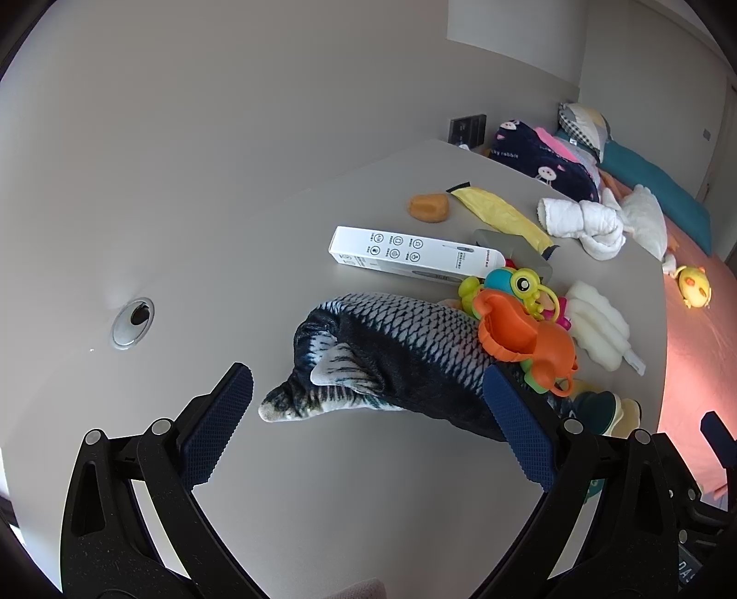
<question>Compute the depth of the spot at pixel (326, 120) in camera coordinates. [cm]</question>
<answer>31.3 centimeters</answer>
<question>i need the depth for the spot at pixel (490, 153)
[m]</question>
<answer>0.614 meters</answer>
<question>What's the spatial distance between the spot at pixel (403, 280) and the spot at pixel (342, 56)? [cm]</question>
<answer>29.0 centimeters</answer>
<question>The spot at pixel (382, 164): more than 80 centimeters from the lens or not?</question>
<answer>no</answer>
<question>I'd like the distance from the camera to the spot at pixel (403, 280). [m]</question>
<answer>0.254 meters</answer>
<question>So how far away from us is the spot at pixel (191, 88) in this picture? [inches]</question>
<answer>6.9 inches</answer>
